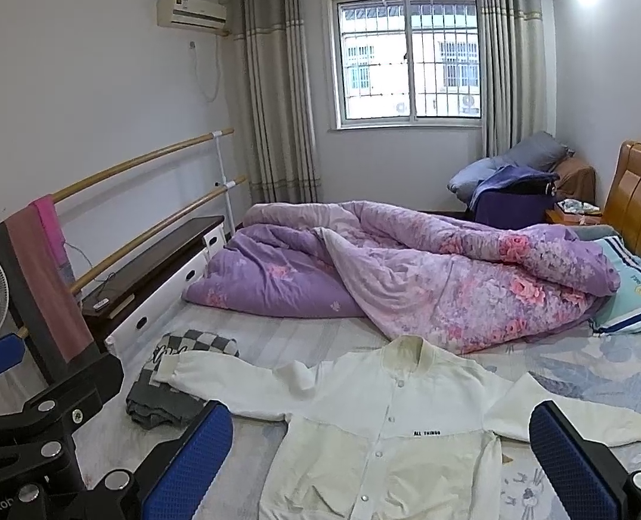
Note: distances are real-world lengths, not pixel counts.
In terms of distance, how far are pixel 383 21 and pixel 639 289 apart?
10.590 feet

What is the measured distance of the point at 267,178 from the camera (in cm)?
368.6

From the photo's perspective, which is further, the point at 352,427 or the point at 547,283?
the point at 547,283

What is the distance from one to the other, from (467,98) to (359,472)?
11.055ft

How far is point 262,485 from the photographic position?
2.294 feet

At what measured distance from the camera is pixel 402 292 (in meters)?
1.167

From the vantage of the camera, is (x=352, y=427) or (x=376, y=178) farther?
(x=376, y=178)

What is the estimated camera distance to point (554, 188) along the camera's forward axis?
2061 millimetres

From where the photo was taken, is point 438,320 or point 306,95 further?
point 306,95

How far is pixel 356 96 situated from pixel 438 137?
3.009 ft

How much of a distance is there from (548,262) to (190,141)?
2.475 metres

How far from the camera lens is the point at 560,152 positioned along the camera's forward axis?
2.229 metres

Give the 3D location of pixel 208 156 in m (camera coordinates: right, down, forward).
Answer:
(-1.064, -0.977, 3.264)

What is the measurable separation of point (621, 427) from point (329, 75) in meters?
3.477

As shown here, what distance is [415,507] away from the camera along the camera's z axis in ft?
1.897

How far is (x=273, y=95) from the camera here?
3.339 metres

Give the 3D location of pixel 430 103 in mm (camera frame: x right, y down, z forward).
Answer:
(996, -1528, 3208)

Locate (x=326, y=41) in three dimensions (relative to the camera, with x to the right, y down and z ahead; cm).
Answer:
(-2.8, -210.0, 310.1)

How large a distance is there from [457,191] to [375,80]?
150.4 cm

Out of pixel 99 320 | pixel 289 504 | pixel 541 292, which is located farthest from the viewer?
pixel 99 320

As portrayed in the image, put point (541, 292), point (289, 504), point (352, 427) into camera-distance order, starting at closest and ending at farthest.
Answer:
point (289, 504) → point (352, 427) → point (541, 292)

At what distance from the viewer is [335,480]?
66.7 cm

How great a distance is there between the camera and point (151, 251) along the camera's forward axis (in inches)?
97.67
